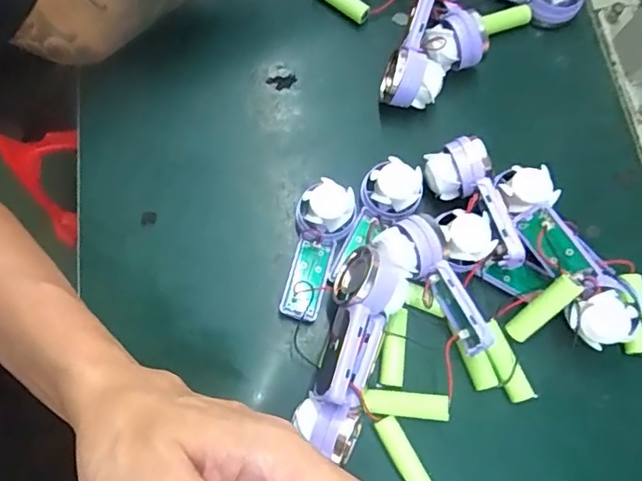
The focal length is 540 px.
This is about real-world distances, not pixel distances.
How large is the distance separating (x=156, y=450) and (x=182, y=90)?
30.8 centimetres

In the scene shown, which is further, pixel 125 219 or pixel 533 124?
pixel 533 124

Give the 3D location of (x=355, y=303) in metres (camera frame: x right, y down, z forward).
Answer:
(0.019, 0.037, 0.320)

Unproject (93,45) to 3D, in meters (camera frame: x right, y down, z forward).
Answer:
(-0.159, -0.137, 0.360)

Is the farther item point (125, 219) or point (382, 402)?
point (125, 219)

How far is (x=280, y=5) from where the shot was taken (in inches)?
18.03

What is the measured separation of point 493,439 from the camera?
1.159 feet

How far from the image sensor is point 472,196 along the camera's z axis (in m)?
0.372

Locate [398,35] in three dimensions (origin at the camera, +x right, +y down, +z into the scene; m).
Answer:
(0.060, -0.163, 0.441)

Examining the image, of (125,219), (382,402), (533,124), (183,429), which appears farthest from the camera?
(533,124)

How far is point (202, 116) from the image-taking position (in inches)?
16.26

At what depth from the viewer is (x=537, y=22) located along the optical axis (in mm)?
442

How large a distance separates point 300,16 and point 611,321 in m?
0.317

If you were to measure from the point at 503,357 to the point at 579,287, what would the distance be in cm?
6.0

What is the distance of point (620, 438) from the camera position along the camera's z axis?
0.355 meters

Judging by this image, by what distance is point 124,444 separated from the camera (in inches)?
7.75

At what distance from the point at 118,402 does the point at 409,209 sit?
226 mm

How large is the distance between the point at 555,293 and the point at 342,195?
14.1 centimetres

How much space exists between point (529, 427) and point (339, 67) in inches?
11.21

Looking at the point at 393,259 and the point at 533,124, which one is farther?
the point at 533,124

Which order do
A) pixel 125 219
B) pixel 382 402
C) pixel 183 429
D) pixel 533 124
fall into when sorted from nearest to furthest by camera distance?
pixel 183 429 < pixel 382 402 < pixel 125 219 < pixel 533 124

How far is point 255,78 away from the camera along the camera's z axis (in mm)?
425

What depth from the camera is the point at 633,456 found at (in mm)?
354
